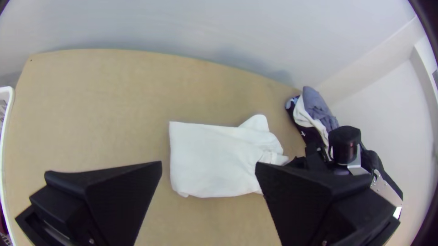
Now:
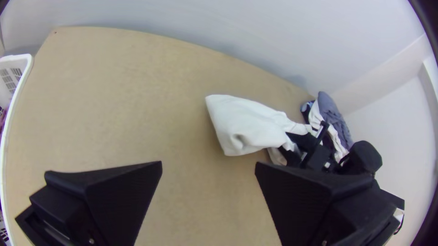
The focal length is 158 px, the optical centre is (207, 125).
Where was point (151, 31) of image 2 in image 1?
[120, 46]
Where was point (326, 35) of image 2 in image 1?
[307, 27]
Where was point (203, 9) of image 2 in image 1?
[169, 17]
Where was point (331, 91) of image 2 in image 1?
[317, 82]
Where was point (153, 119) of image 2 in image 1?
[126, 141]
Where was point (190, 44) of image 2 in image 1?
[160, 55]
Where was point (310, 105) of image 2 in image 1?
[295, 101]
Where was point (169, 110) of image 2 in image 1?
[140, 130]
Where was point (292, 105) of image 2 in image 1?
[275, 102]
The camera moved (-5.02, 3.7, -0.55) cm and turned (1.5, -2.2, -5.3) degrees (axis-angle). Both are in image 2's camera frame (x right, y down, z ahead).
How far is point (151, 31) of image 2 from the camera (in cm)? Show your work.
In image 1: (120, 46)
Lens distortion: too large to triangulate
Estimated depth ≈ 38.2 cm
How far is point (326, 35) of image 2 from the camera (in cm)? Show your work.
In image 1: (307, 27)
Lens distortion: too large to triangulate
Estimated depth ≈ 40.2 cm
